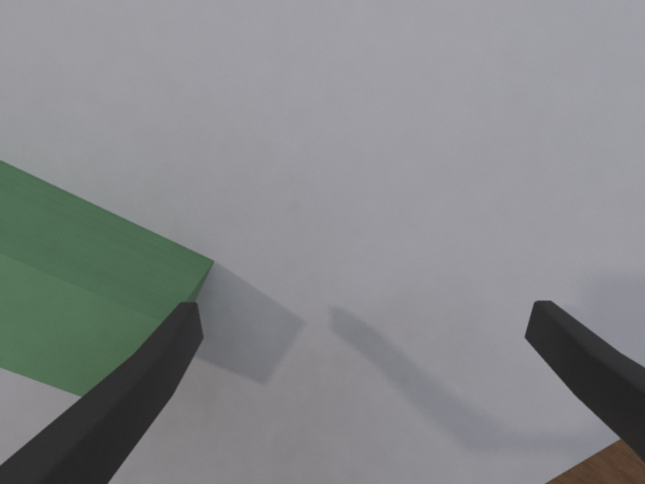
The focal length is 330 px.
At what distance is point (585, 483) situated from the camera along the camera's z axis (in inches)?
54.76

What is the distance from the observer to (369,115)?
0.11 m

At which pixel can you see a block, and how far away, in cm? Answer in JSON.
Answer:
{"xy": [81, 283], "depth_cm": 9.1}

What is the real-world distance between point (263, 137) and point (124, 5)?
2.22 inches

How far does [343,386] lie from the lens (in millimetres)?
160

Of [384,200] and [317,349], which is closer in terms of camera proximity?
[384,200]

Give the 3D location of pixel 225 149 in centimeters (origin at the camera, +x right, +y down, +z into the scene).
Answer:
(-3.5, -3.3, 11.8)

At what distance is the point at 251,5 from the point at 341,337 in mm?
130

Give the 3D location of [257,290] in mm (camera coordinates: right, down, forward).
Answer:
(-28, 21, 140)

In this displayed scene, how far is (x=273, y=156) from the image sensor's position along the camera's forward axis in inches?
4.67

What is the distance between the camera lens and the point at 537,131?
115mm

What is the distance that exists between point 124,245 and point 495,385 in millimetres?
174

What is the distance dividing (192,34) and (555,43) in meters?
0.12

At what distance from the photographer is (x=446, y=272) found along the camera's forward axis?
0.14m

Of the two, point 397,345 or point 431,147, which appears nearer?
point 431,147

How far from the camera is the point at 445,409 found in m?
0.17

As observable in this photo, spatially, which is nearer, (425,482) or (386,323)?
(386,323)

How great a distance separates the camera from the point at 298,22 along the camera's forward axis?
0.10 m
